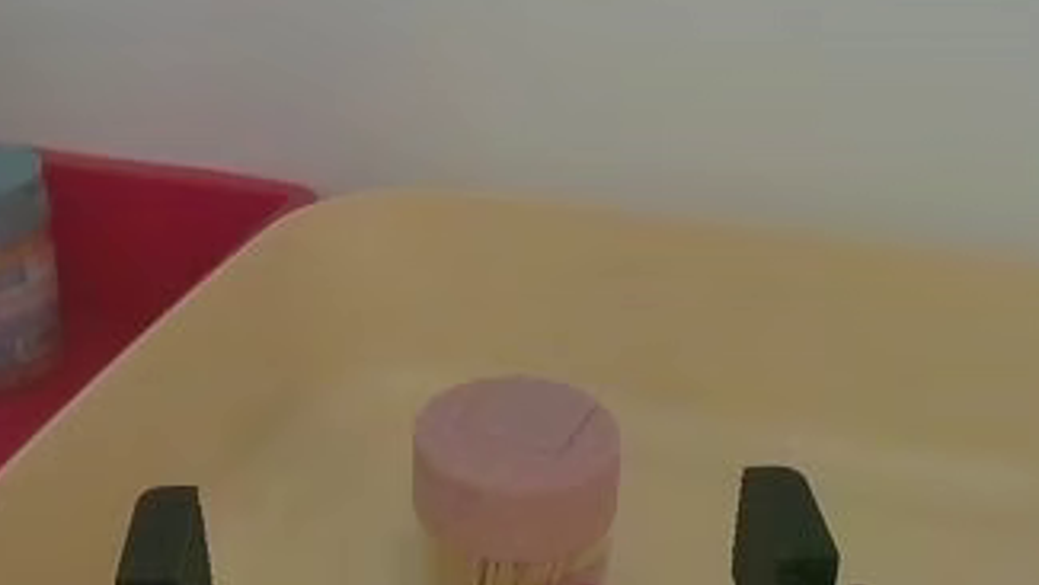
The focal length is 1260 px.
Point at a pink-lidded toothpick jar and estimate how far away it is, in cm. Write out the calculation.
Location: (509, 554)
Edge pixels: (426, 561), (605, 561)
Size in pixels = 605 − 426 = 179 px
Real size ≈ 4.3 cm
Distance = focal length × real size / size in pixels = 1260 × 4.3 / 179 = 30.3 cm
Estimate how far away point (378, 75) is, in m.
0.454
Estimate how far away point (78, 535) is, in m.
0.313
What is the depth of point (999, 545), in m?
0.383
